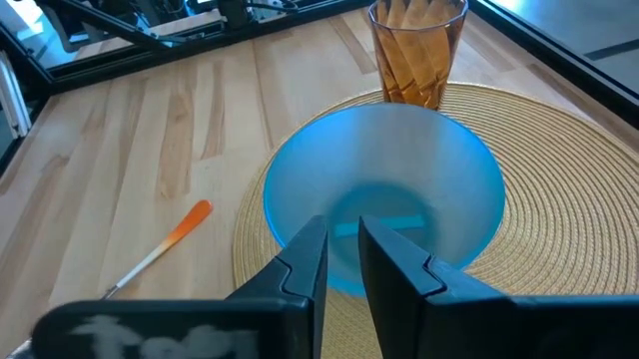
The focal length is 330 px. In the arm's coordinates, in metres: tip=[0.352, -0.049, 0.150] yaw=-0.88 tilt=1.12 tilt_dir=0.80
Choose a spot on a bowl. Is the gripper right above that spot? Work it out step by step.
Bowl: at (399, 170)
Spot straight below the gripper: (384, 356)
Error right in the image ≈ 0.037 m
Error up in the image ≈ 0.156 m
Image right, in the arm's axes = (cos(yaw), sin(yaw)) = (cos(-0.88), sin(-0.88)) = (0.637, -0.771)
Image up, in the arm's axes = (-sin(yaw), cos(yaw)) = (0.771, 0.637)
Move = error right × image right + error up × image up = 0.037 × (0.637, -0.771) + 0.156 × (0.771, 0.637) = (0.144, 0.071) m
New position = tip + move = (0.352, -0.049) + (0.144, 0.071) = (0.496, 0.022) m
Distance to move = √(0.144² + 0.071²) = 0.161 m
Lined up (within 0.02 m)? 0.161 ≥ 0.02, so no
